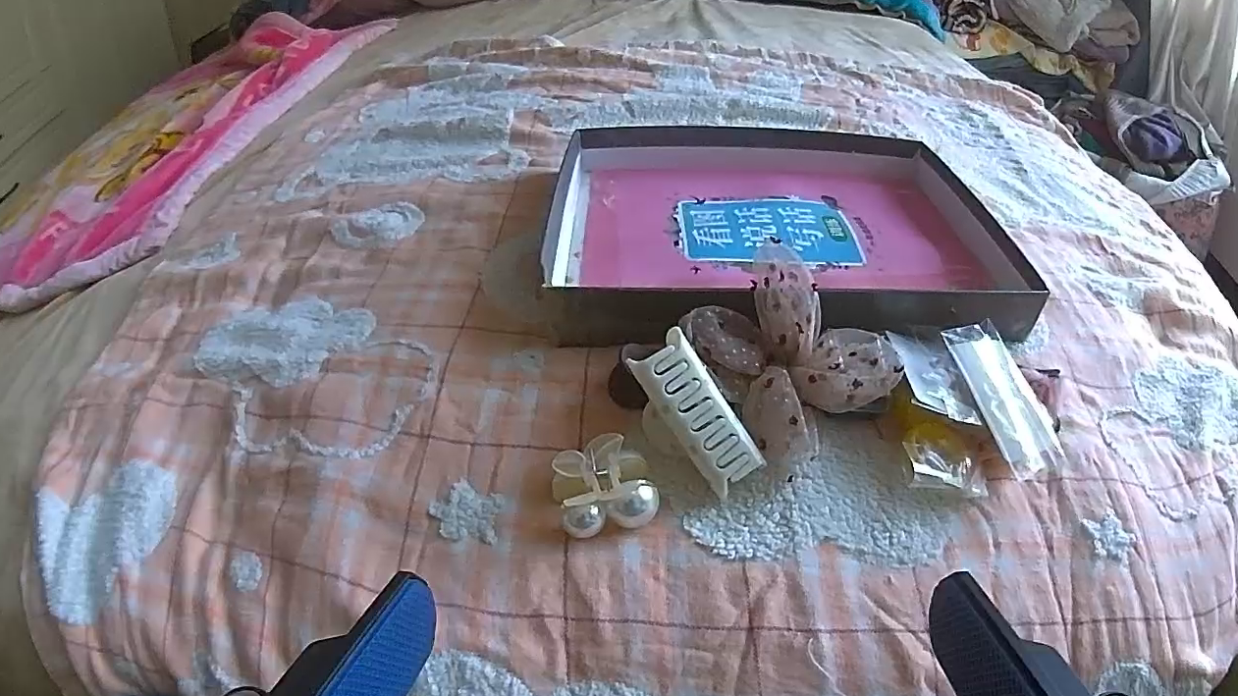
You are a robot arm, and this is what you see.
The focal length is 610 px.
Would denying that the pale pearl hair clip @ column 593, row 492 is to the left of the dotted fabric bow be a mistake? Yes
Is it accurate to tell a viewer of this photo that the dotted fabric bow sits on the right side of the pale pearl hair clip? Yes
